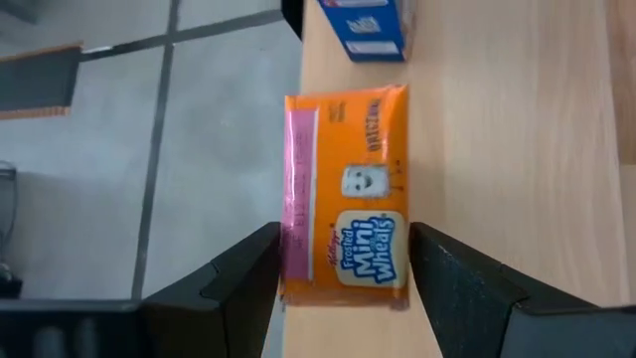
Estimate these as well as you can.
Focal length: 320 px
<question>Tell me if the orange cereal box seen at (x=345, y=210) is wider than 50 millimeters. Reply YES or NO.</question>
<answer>NO</answer>
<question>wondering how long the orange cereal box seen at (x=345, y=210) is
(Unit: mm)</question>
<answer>64</answer>
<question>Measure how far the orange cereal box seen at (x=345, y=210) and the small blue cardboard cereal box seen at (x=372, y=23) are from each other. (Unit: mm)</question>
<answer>138</answer>
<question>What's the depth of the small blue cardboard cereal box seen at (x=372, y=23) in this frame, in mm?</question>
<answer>187</answer>
